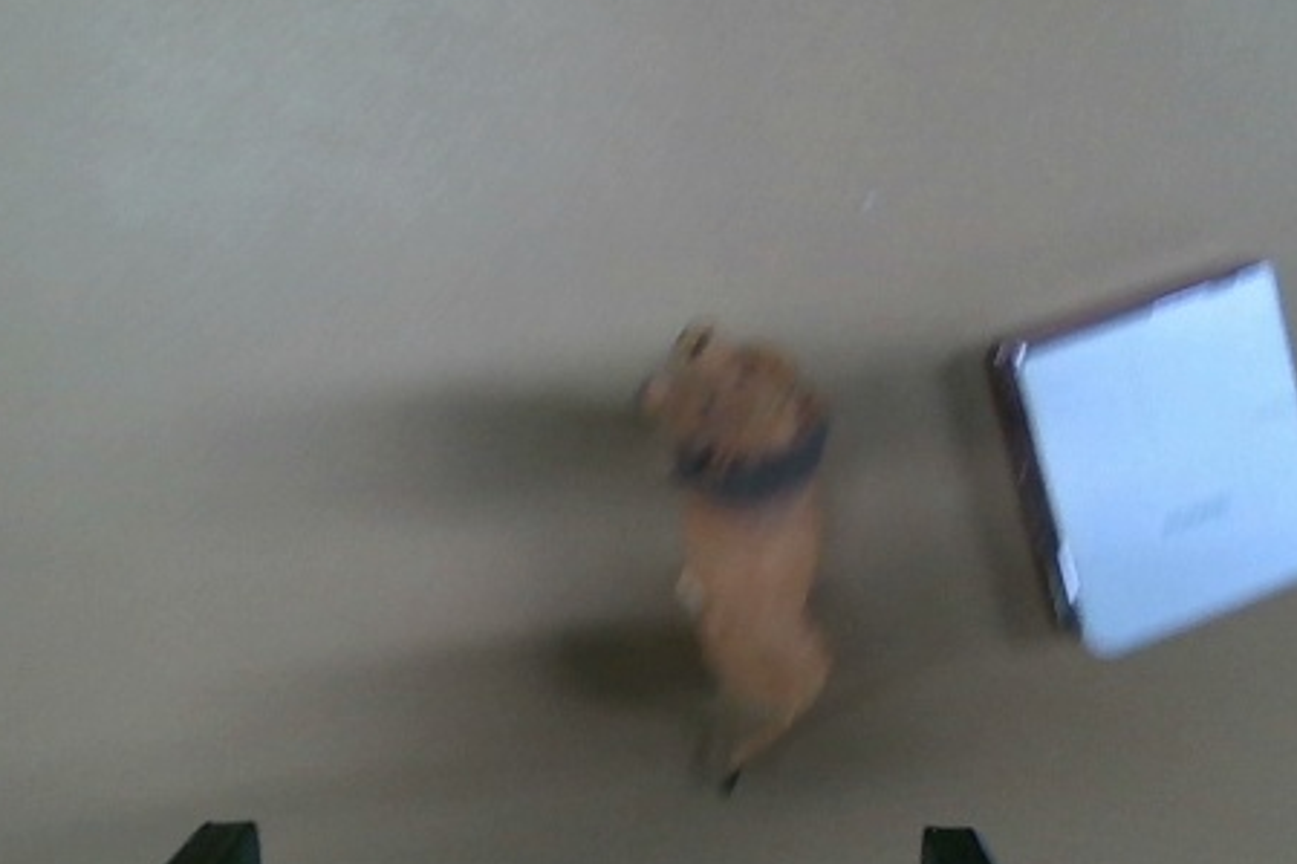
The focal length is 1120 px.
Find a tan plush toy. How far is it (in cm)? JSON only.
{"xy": [735, 408], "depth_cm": 22.5}
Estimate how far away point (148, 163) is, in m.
0.265
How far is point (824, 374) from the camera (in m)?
0.292
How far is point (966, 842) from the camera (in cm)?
14.2
